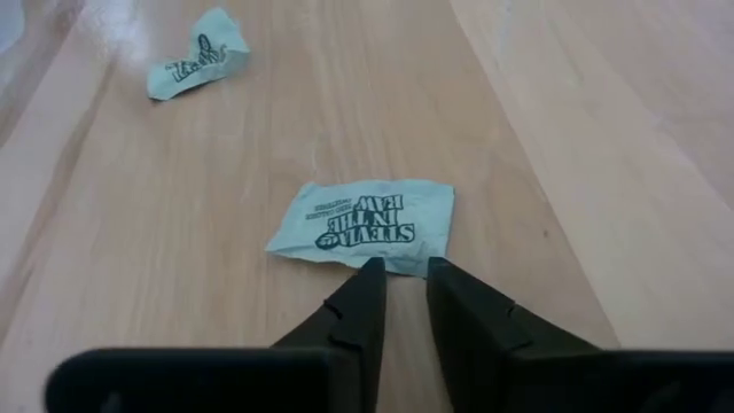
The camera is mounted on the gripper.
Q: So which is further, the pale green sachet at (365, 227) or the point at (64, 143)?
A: the point at (64, 143)
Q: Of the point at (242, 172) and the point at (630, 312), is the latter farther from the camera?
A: no
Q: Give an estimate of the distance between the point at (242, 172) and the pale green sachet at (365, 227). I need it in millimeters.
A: 46 mm
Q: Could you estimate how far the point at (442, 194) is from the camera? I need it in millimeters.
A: 98 mm
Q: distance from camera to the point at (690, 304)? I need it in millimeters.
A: 82 mm
